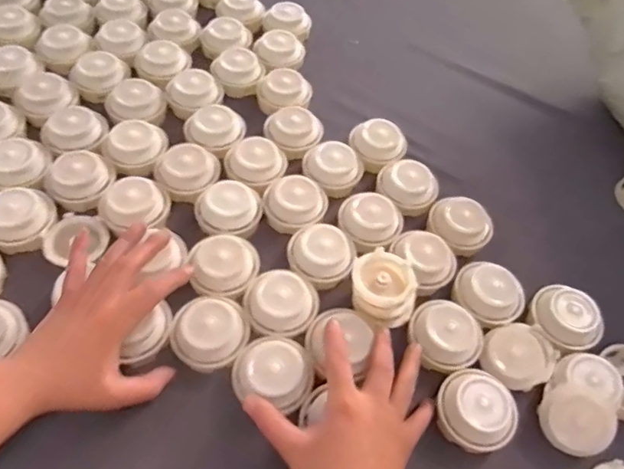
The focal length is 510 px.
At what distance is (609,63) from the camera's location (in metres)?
0.583

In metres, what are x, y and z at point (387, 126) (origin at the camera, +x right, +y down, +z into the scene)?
(0.084, -0.120, 0.565)

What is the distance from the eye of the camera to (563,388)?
417mm

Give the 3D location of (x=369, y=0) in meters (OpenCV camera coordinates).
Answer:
(0.086, -0.352, 0.769)

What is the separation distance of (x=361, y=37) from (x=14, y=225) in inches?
19.43

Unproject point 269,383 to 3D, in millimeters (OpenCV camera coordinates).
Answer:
(-33, 115, 393)

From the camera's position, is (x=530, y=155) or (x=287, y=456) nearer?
(x=287, y=456)

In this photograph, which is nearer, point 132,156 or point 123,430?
point 123,430

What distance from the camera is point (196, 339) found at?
41.1cm

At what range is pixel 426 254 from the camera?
47.1 centimetres

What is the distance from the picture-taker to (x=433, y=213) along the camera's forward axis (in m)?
0.524

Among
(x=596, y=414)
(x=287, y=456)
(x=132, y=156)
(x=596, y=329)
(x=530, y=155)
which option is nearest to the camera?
(x=287, y=456)

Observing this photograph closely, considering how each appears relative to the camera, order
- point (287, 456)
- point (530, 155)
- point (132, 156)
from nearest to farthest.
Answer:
point (287, 456) → point (132, 156) → point (530, 155)

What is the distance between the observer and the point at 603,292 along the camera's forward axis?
57.2 centimetres

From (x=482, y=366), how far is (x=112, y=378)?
301 mm

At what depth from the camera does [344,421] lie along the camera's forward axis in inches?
14.00

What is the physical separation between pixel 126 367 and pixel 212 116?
0.279 meters

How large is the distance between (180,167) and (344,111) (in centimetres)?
23.0

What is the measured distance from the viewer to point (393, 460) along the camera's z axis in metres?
0.355

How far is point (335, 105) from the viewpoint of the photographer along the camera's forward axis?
637 mm

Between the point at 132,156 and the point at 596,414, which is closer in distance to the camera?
the point at 596,414

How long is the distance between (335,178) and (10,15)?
0.440 metres

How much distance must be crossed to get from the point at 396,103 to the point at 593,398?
414mm
